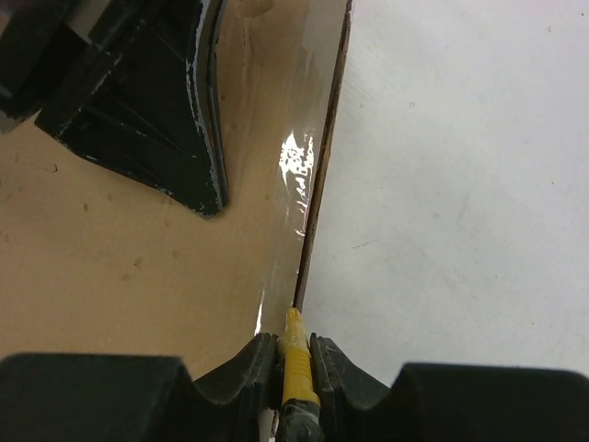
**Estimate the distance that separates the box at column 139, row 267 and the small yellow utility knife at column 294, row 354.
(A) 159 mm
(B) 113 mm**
B

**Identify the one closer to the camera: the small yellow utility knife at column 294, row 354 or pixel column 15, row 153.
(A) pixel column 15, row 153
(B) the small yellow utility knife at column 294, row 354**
B

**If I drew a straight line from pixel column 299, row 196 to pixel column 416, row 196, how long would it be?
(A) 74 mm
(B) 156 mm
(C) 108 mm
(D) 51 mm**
C

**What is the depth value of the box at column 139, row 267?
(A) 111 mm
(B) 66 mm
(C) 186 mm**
C

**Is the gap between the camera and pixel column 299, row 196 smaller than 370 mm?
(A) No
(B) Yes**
B

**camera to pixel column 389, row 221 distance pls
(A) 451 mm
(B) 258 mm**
B

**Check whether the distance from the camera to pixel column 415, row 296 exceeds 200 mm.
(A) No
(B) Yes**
B

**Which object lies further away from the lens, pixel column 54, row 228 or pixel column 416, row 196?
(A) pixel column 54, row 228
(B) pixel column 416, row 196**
B

